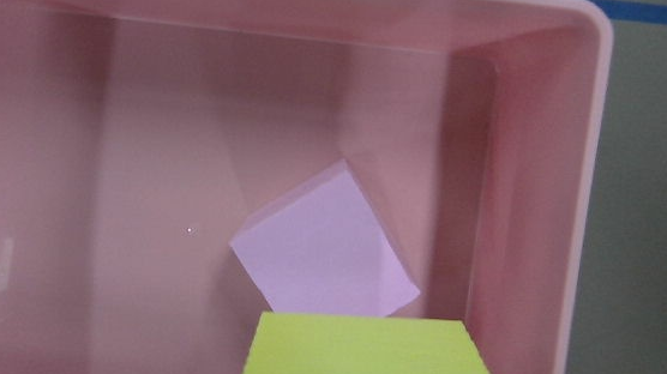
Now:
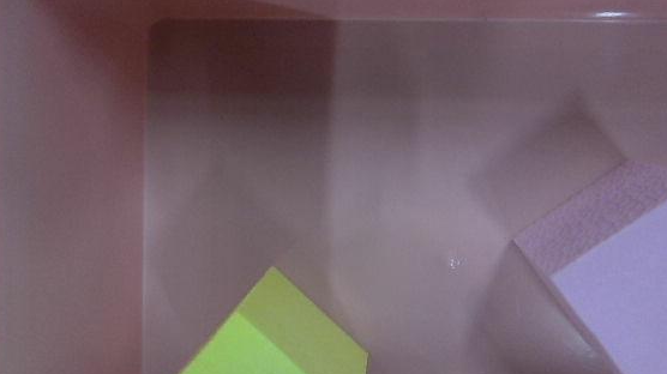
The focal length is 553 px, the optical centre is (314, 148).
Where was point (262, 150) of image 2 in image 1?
[48, 125]
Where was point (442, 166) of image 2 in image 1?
[198, 150]
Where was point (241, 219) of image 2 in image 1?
[27, 184]
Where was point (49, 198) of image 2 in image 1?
out of view
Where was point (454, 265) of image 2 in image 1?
[203, 234]
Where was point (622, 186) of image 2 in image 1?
[321, 176]
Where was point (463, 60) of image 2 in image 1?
[221, 63]
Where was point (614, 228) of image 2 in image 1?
[286, 206]
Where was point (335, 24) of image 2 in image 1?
[117, 22]
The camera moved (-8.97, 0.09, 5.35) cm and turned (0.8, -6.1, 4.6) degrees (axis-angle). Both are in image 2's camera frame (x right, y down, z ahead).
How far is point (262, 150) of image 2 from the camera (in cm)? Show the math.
In image 1: (48, 125)
Lens distortion: small
Corrected for the turn = (48, 125) rotated by (-0.8, 6.1, -4.6) degrees = (117, 152)
Shift in x = 117 - 262 = -145 px
Pixels from centre = 117 - 314 = -197 px
Depth = (focal length * move right - pixels from centre * move ahead) / shift = (553 * (-8.97) - (-197) * 5.35) / (-145) = (-4960.41 - (-1053.95)) / (-145) = -3906.46 / (-145) = 26.9 cm
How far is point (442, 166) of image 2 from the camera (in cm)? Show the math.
In image 1: (198, 150)
Lens distortion: small
Corrected for the turn = (198, 150) rotated by (-0.8, 6.1, -4.6) degrees = (259, 164)
Shift in x = 259 - 442 = -183 px
Pixels from centre = 259 - 314 = -55 px
Depth = (focal length * move right - pixels from centre * move ahead) / shift = (553 * (-8.97) - (-55) * 5.35) / (-183) = (-4960.41 - (-294.25)) / (-183) = -4666.16 / (-183) = 25.5 cm
